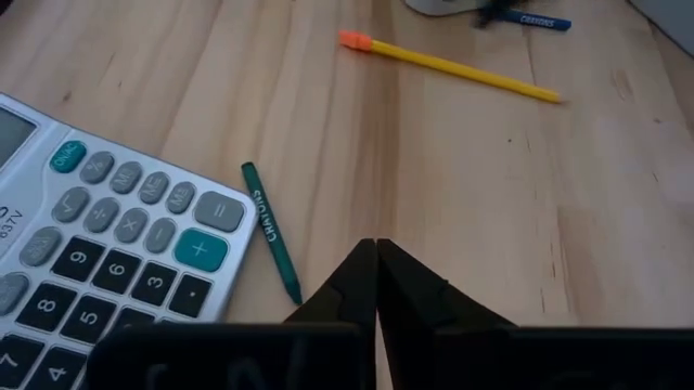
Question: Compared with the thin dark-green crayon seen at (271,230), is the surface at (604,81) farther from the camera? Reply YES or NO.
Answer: YES

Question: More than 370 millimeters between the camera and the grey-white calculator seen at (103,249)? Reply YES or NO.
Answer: NO

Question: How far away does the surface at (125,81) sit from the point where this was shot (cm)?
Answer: 22.6 centimeters

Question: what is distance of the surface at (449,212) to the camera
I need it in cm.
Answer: 22.2 centimeters

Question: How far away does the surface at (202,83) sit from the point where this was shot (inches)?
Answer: 9.2 inches

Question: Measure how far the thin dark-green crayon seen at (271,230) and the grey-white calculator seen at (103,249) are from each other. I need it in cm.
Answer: 7.8 centimeters

